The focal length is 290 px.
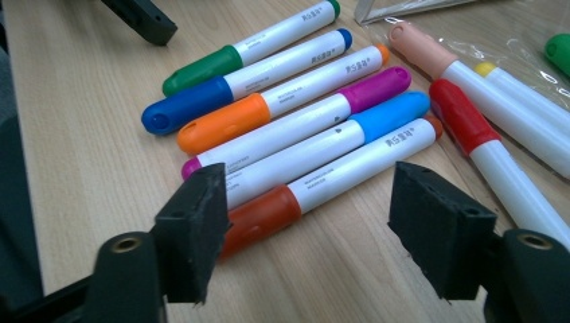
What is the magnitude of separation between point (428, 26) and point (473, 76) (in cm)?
7.1

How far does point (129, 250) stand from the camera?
0.061 m

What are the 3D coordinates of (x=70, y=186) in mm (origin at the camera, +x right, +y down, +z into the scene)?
(-102, 12, 138)

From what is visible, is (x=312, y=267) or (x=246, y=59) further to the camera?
(x=246, y=59)

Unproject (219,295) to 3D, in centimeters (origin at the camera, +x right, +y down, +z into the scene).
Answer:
(-2.6, 5.3, 11.6)

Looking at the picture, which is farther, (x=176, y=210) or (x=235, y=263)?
(x=235, y=263)

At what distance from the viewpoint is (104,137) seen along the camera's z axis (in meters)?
0.153

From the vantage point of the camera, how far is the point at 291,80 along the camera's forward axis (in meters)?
0.160

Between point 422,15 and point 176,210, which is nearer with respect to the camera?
point 176,210

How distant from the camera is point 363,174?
13.3cm

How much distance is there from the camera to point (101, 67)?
0.180m

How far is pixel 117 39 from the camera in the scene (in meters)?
0.194

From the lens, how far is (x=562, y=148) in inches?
5.47

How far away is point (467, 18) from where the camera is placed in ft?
0.720

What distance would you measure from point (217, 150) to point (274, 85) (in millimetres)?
59

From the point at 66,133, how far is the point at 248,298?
0.420 feet

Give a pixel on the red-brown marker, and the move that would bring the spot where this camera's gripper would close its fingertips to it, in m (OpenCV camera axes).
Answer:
(323, 185), offset (0.008, 0.004, 0.015)

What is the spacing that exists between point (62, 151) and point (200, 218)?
0.123 meters
